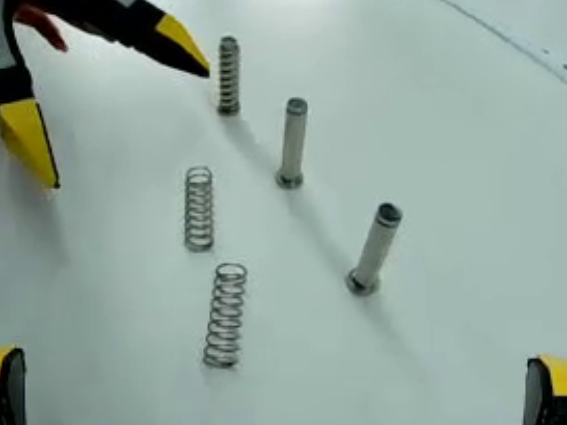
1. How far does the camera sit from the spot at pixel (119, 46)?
roughly 37.2 cm
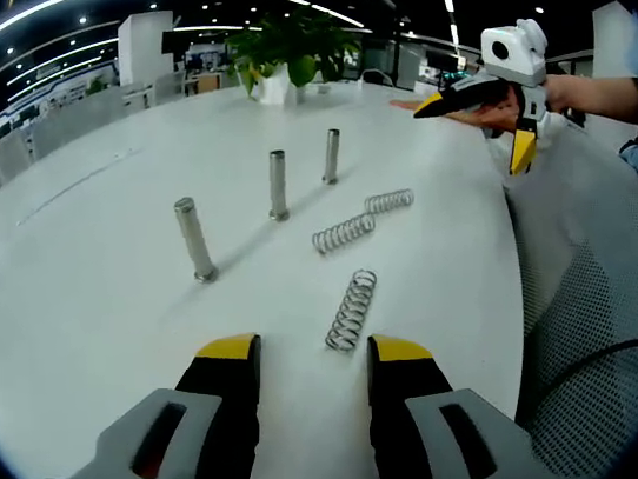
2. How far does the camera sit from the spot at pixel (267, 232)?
roughly 20.0 cm
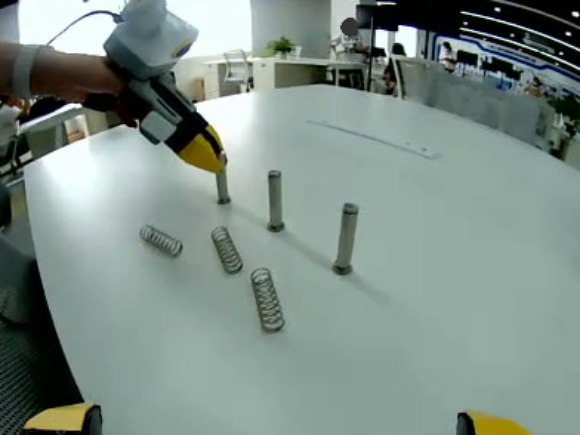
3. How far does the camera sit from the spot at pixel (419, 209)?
roughly 34.5 cm
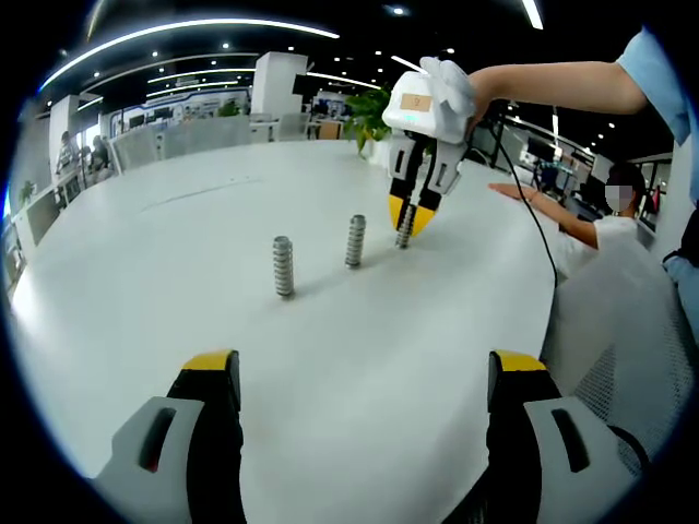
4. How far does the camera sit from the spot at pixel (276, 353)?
roughly 15.4 cm
